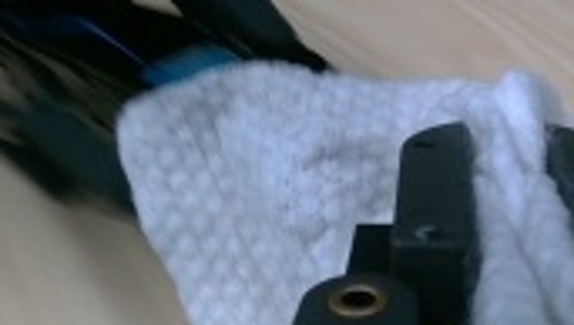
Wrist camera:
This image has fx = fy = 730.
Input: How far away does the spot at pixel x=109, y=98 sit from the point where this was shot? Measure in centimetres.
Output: approx. 18.1 cm
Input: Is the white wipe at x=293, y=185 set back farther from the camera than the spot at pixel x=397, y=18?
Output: nope
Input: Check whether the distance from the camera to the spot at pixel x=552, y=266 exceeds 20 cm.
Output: nope
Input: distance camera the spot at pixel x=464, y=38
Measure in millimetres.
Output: approx. 233 mm
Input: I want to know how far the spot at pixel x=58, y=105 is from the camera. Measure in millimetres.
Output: approx. 159 mm
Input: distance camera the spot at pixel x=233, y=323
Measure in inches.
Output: approx. 5.3 in
